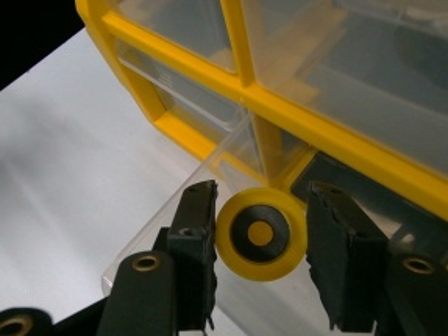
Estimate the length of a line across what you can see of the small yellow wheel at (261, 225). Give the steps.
Actual span: about 2.4 cm
Edges: (261, 188), (261, 280)
Apparent span = 280 - 188 = 92 px
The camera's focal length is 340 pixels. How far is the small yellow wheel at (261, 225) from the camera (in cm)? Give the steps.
Depth = focal length * actual span / apparent span = 340 * 2.4 / 92 = 8.9 cm
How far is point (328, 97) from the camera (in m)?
0.124
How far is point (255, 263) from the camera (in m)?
0.086
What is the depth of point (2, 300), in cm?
26.9
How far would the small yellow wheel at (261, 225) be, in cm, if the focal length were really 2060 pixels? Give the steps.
Depth = focal length * actual span / apparent span = 2060 * 2.4 / 92 = 53.7 cm
